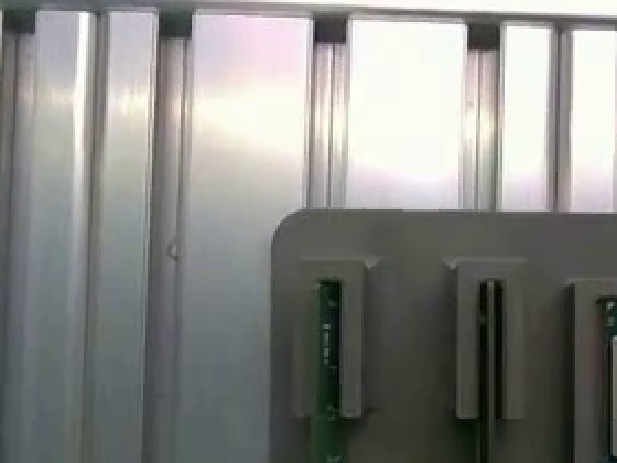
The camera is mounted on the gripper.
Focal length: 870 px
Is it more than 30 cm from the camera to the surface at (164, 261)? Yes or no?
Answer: no
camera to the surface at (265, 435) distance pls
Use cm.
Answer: Estimated at 21.7 cm.
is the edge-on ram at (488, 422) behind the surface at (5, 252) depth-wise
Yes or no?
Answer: no
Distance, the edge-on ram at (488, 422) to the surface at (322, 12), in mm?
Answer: Roughly 116 mm.
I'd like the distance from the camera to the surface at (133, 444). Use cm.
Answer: Approximately 22.3 cm.
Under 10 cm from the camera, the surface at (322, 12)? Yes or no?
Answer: no
